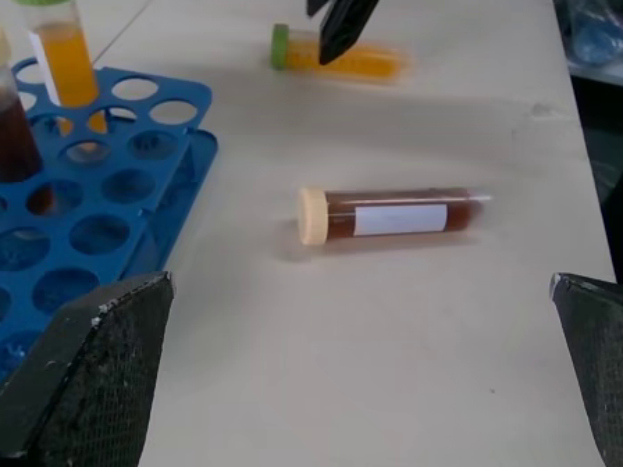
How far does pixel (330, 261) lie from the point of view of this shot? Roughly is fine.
Roughly 13in.
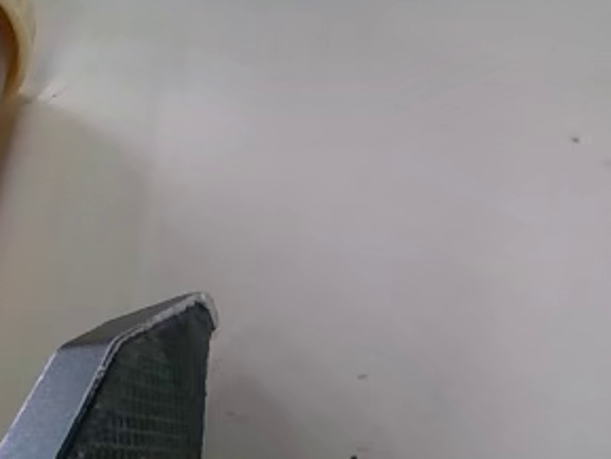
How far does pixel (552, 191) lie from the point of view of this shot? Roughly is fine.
Roughly 5in.
